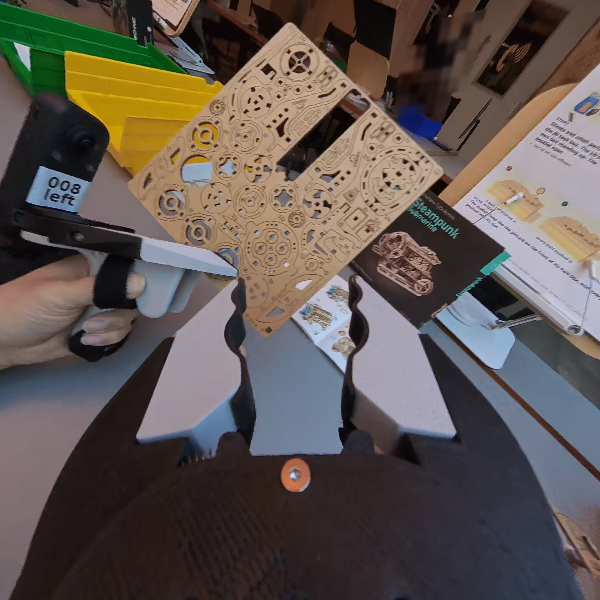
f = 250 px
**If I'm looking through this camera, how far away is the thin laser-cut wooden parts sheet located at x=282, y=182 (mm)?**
About 191 mm.

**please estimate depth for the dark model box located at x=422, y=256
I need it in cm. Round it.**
Looks like 40 cm.

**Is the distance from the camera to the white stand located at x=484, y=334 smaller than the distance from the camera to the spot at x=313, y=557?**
No

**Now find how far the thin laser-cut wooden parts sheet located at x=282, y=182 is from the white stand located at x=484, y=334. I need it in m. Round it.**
Close to 0.51 m.

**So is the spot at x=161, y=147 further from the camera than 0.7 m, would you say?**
No

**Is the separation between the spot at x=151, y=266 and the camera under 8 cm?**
No

